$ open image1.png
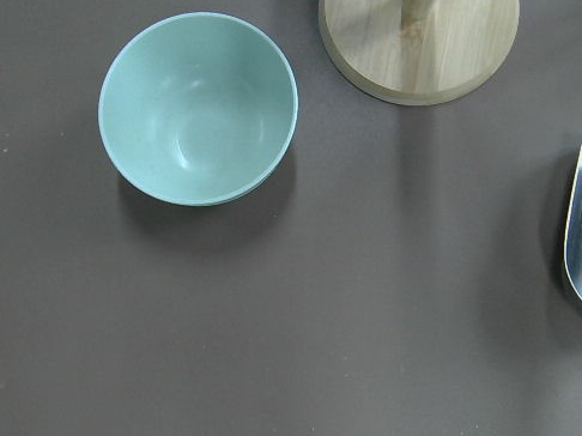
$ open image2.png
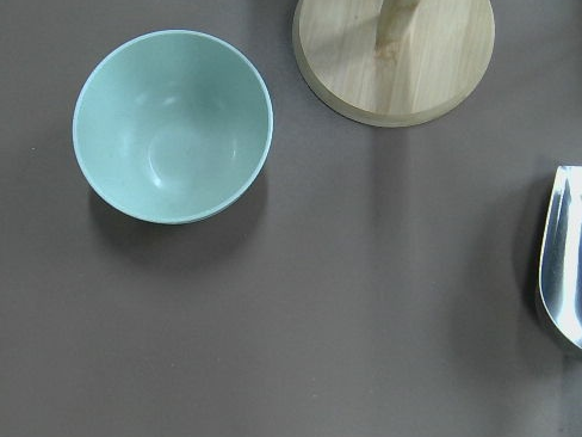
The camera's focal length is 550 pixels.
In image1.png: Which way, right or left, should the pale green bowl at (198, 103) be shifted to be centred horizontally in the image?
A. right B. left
A
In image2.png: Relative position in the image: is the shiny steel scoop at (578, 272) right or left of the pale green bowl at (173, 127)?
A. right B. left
A
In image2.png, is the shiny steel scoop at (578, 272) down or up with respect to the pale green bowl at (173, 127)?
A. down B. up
A
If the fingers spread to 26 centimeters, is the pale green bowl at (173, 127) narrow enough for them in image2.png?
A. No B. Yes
B
